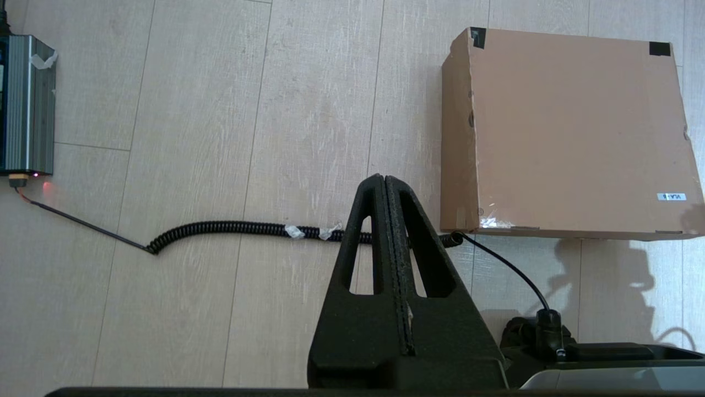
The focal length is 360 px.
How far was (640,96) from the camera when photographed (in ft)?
1.795

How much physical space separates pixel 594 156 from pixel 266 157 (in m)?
0.529

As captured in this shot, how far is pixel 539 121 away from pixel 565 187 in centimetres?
10.6

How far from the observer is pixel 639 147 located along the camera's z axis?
0.535 m

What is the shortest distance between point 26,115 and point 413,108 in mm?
664

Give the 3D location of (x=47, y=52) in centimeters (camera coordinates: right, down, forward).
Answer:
(-53.5, -26.4, 63.3)

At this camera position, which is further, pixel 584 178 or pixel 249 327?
pixel 249 327

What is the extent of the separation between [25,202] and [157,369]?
37.1 cm

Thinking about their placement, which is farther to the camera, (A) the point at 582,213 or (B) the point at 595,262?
(B) the point at 595,262

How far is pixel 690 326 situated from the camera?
0.653m

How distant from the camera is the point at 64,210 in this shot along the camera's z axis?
0.628m

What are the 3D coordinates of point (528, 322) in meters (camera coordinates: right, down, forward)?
(0.291, 0.197, 0.579)

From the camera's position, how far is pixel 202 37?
0.654 metres

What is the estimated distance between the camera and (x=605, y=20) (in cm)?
68.6

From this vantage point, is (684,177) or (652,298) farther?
(652,298)

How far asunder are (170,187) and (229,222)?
125 mm

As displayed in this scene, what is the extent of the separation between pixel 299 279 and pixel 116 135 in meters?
0.417

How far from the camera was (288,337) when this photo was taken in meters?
0.628

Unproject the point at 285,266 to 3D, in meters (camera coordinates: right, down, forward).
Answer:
(-0.115, 0.114, 0.638)

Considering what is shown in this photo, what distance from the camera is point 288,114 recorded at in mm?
658

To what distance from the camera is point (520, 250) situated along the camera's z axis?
65.4 cm
